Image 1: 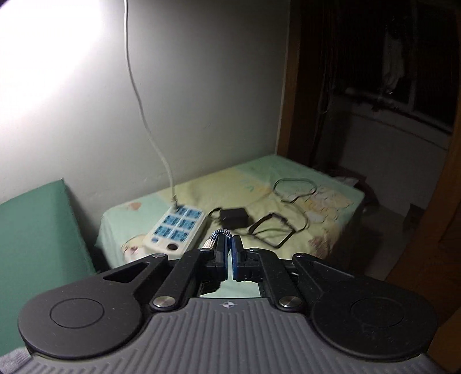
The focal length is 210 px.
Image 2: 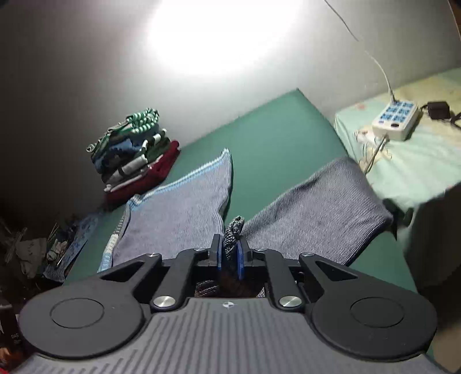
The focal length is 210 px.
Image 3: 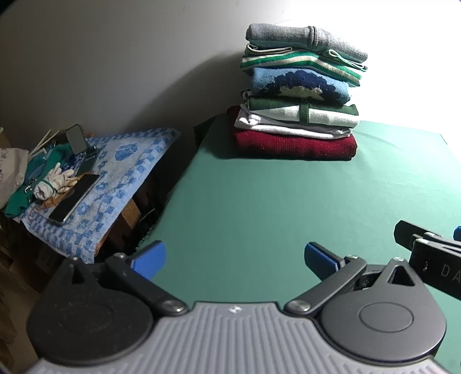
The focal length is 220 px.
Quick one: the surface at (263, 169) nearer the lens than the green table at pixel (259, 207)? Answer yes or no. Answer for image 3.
no
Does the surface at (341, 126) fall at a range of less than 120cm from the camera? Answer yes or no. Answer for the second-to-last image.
yes
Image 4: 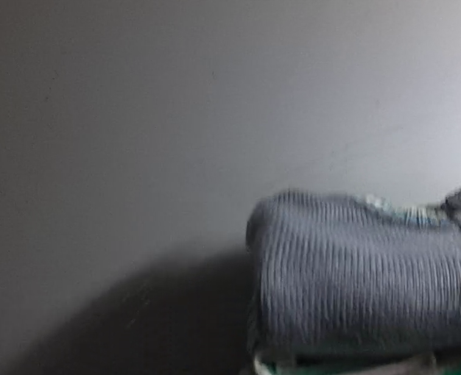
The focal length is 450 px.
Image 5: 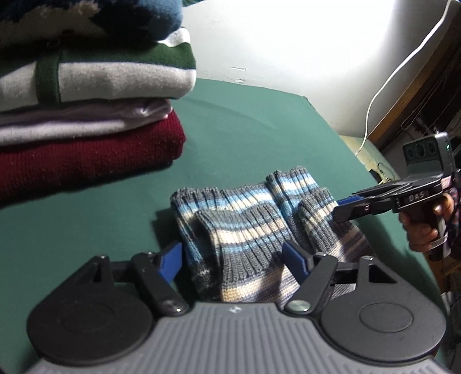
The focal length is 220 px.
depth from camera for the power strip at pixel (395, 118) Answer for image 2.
around 39.5cm
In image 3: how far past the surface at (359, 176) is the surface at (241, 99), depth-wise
around 20.6cm
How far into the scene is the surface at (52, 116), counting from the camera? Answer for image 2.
around 73.2cm
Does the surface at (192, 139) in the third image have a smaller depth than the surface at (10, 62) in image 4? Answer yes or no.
no
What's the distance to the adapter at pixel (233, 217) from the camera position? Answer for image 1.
around 51.3cm
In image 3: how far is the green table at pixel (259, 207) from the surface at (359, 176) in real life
around 21.3cm
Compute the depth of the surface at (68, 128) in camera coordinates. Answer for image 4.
around 35.2cm
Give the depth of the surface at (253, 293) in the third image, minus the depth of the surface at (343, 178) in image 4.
-8.3cm
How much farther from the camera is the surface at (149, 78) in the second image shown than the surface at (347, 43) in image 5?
19.0cm
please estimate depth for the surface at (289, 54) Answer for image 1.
around 83.8cm
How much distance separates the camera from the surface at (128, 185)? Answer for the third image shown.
around 43.4cm
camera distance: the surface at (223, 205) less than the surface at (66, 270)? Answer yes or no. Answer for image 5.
no
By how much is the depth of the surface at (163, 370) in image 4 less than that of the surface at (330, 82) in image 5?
17.1cm
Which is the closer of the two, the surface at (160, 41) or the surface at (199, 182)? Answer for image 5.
the surface at (160, 41)
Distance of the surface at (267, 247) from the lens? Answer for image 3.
around 29.0cm
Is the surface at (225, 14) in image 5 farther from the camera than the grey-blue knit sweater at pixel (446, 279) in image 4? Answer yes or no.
yes
